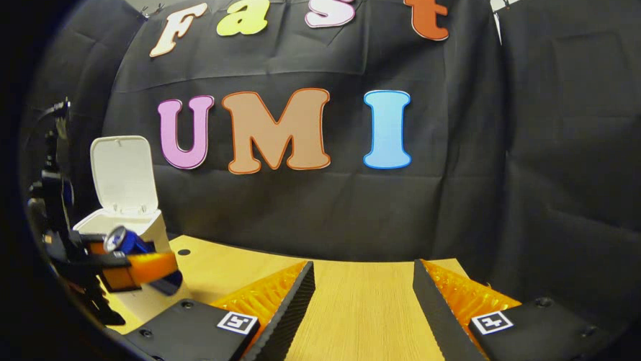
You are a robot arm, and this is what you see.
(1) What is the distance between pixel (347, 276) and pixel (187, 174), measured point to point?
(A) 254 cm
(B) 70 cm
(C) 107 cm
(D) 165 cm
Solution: B
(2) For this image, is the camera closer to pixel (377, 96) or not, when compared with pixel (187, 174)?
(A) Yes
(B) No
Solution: A
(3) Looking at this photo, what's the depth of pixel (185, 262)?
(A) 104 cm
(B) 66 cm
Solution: B
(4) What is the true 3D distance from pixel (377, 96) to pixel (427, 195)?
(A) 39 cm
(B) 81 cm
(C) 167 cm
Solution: A
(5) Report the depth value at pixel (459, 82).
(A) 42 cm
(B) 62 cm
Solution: B
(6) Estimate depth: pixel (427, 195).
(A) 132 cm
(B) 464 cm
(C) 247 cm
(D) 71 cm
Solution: D
